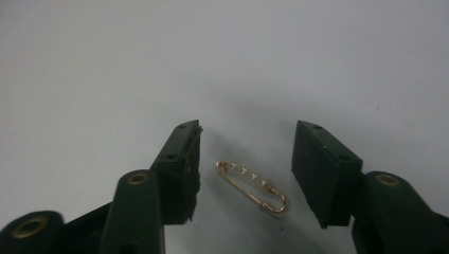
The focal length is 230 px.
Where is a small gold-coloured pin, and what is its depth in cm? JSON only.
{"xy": [223, 166], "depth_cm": 11.9}
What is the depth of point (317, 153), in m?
0.078
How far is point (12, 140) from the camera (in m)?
0.143
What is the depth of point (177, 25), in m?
0.178
